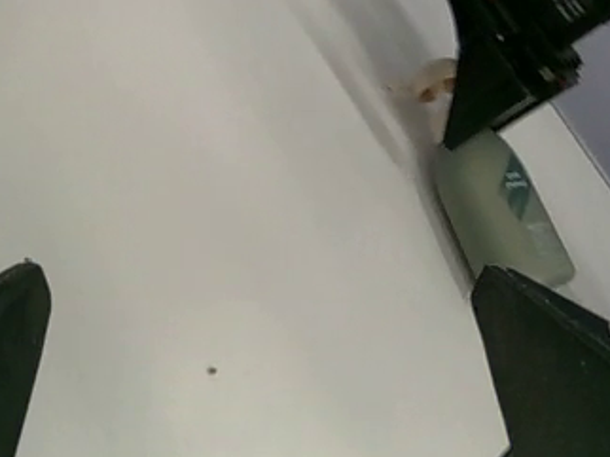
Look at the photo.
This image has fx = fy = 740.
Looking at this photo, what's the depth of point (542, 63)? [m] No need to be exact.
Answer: The camera is 0.53 meters from point (542, 63).
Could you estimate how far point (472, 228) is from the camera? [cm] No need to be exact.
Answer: Roughly 57 centimeters from the viewpoint.
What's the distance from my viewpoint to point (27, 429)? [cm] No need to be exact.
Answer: That's 36 centimeters.
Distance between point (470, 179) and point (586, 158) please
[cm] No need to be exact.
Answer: Roughly 29 centimeters.
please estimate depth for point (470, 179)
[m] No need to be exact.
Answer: About 0.58 meters.
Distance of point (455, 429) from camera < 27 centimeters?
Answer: no
